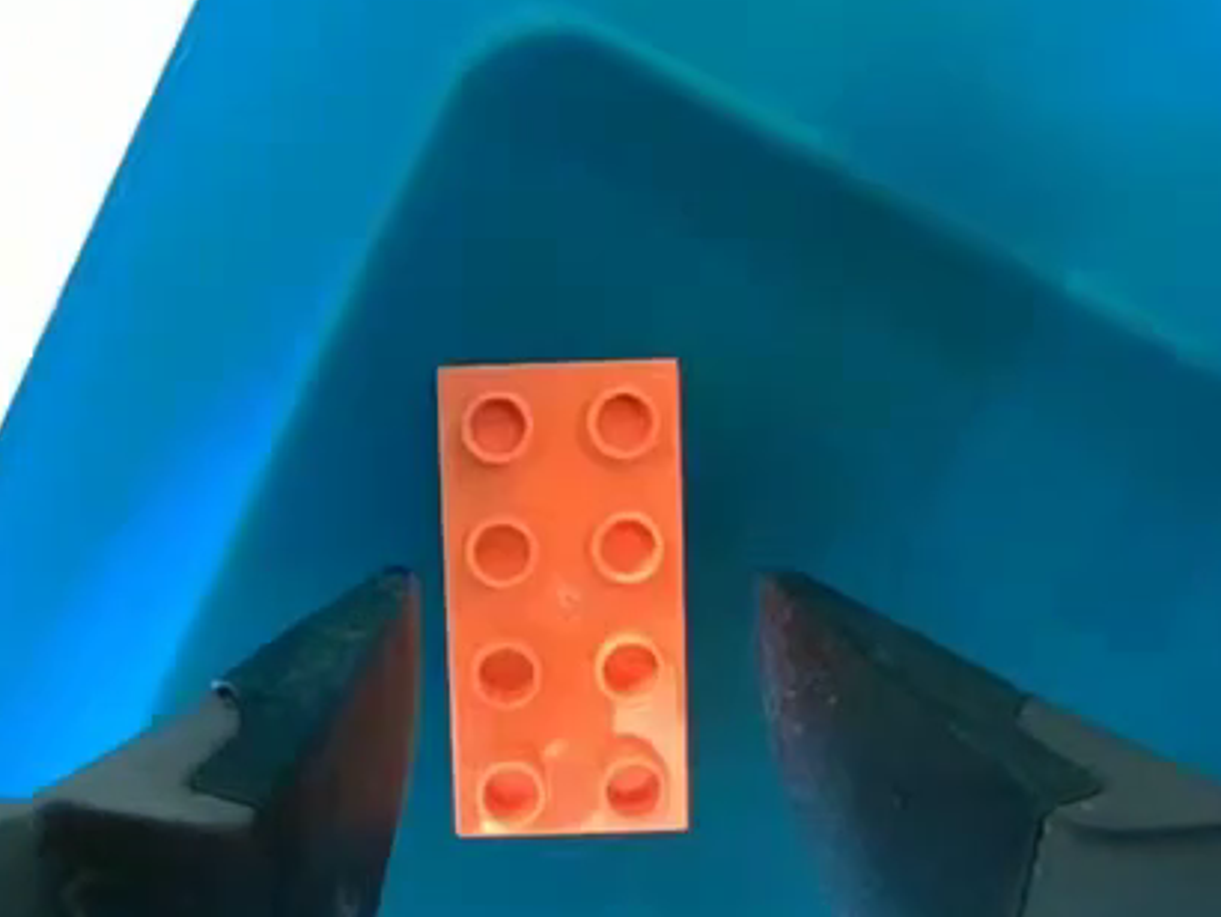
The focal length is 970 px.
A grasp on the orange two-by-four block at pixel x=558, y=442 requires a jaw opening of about 2.8 centimetres.
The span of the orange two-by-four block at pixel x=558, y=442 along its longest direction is 5.7 centimetres.
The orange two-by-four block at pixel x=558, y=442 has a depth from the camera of 11.6 centimetres.
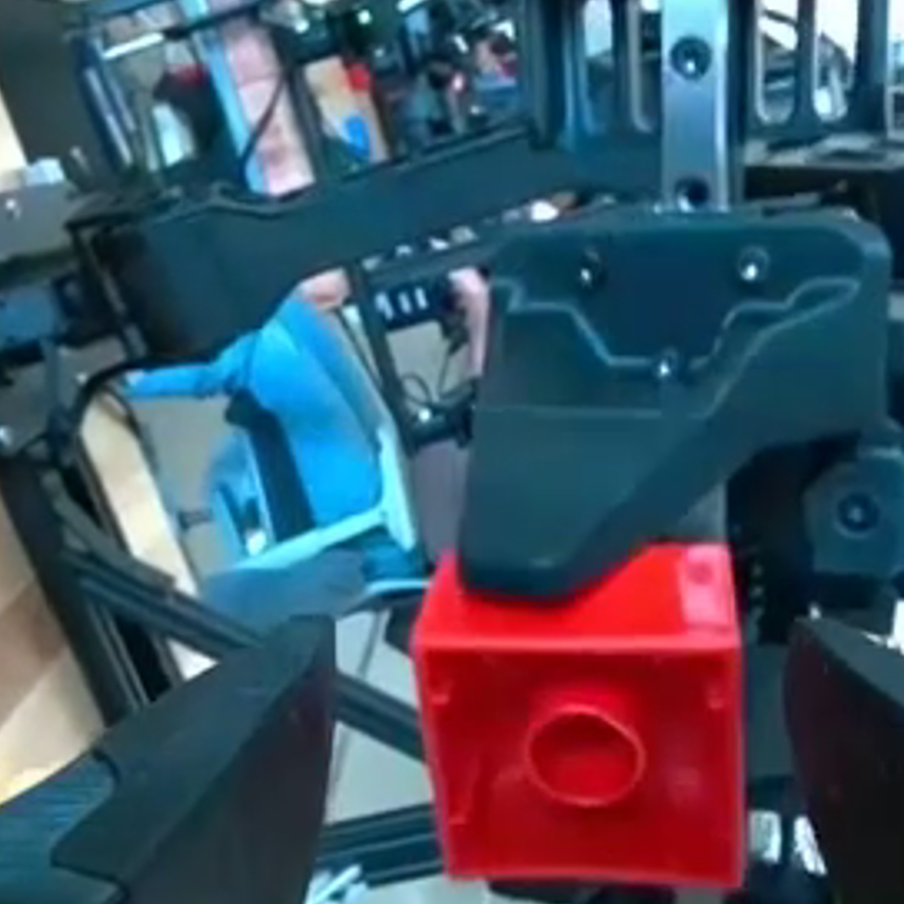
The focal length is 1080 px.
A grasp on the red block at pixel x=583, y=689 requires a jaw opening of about 3.8 centimetres.
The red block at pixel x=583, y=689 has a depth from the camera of 12.9 centimetres.
